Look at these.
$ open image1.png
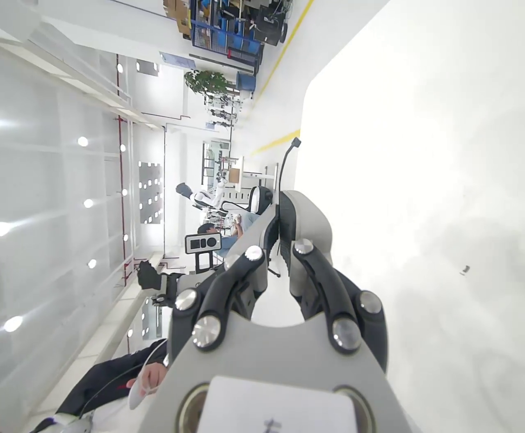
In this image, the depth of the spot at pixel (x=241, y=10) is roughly 9.6 ft.
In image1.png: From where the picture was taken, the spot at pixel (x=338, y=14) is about 5.3 ft away.
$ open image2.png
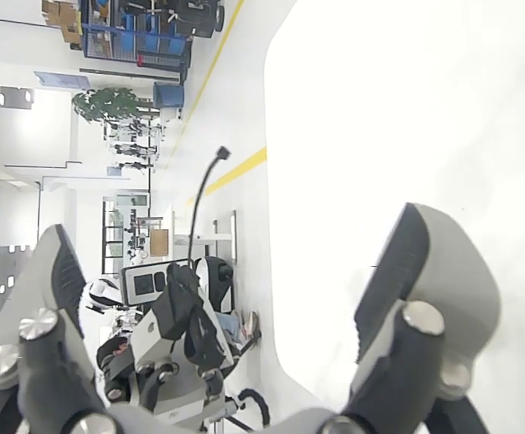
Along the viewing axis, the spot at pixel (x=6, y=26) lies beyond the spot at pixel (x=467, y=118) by 12.3 ft.
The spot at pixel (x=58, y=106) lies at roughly 20.2 ft from the camera.
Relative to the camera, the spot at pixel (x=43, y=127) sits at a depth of 20.0 ft.
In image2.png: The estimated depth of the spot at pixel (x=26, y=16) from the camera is 13.3 ft.
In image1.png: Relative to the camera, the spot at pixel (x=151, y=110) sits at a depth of 19.3 ft.
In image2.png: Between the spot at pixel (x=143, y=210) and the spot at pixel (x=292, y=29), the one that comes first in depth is the spot at pixel (x=292, y=29).
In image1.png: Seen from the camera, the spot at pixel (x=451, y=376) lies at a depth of 0.6 ft.
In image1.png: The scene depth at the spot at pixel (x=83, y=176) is 14.3 ft.
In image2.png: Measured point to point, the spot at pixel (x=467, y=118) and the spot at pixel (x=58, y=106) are 24.9 ft apart.
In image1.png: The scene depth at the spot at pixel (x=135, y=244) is 19.8 ft.
